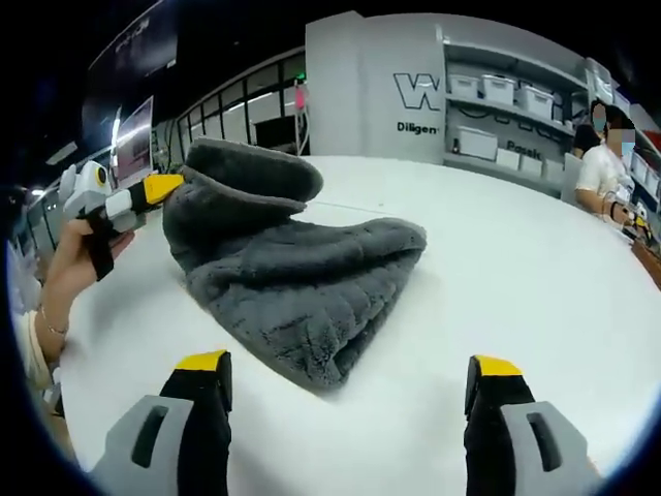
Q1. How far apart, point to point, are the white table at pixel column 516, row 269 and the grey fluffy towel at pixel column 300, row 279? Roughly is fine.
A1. 260 mm.

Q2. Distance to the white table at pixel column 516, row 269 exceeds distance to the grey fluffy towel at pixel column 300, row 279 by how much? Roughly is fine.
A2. 39 mm.

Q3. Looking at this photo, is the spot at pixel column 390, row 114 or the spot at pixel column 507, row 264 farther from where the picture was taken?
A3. The spot at pixel column 390, row 114.

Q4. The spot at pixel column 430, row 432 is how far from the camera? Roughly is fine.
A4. 91 mm.

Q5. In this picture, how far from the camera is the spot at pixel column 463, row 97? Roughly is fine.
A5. 1221 mm.

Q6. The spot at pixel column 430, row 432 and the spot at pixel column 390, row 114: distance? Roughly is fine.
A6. 2710 mm.

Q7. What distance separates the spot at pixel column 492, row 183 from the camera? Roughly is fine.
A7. 595 mm.

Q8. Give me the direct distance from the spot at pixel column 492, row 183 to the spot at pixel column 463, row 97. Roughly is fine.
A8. 1315 mm.

